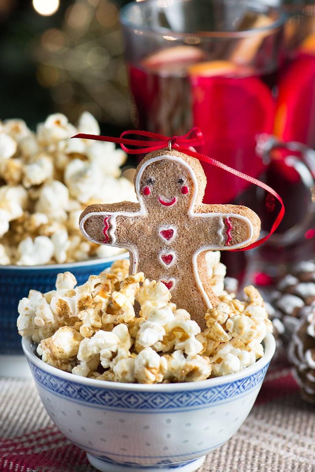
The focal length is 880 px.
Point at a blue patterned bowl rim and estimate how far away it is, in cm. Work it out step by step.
Pixel: (156, 387)
Edge pixels: (29, 361), (267, 366)
Apparent span = sqrt((267 - 29)**2 + (366 - 361)**2) = 238 px
Physical span ~ 10.9 cm
Distance = focal length * physical span / apparent span = 880 * 10.9 / 238 = 40.3 cm
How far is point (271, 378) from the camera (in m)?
0.545
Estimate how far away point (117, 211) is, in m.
0.438
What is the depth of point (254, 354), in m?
0.416
